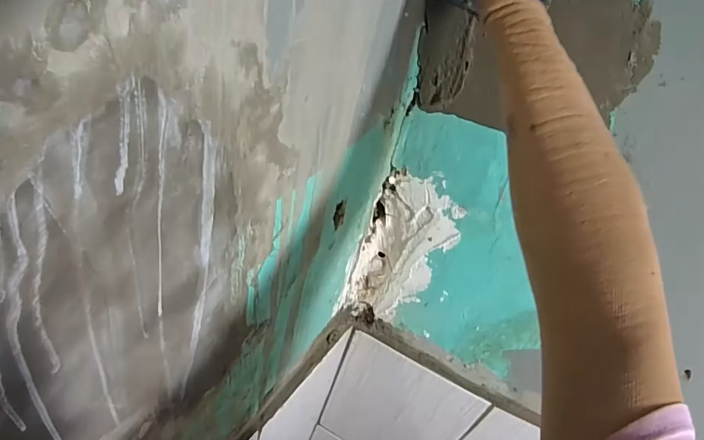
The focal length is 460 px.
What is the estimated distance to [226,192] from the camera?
0.824 feet

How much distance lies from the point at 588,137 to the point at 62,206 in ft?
0.955

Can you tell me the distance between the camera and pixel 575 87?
0.276 metres

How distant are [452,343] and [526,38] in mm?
464

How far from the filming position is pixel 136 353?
23.4cm

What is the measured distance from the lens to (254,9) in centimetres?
19.7

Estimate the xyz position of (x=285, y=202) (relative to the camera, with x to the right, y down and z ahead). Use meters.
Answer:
(-0.049, -0.013, 0.331)

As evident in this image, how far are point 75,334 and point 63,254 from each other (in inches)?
1.91

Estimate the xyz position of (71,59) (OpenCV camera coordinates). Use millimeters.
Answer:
(-91, -52, 122)

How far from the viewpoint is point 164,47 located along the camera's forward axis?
0.522 feet

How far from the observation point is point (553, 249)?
0.258 metres

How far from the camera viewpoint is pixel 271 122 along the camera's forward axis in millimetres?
260

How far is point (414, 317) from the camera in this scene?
650 mm

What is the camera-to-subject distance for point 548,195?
26.2cm

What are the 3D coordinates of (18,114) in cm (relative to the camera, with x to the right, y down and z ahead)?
(-10.4, -3.2, 11.1)

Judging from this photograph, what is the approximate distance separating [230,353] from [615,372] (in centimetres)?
28.8

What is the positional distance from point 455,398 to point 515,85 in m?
0.532

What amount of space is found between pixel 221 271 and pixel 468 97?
12.40 inches
